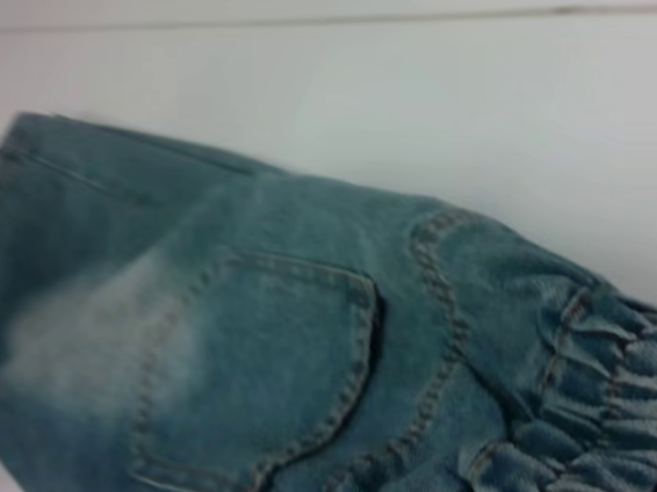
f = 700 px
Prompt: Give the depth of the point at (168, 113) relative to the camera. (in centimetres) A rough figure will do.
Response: 48 cm.

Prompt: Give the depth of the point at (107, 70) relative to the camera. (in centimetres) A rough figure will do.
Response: 54 cm.

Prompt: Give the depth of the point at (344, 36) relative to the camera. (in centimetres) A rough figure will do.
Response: 42 cm.

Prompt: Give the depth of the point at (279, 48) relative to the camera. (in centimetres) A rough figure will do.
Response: 45 cm.

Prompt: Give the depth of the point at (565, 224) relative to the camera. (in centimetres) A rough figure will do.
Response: 30 cm.

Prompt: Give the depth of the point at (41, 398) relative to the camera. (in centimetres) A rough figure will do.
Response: 39 cm.

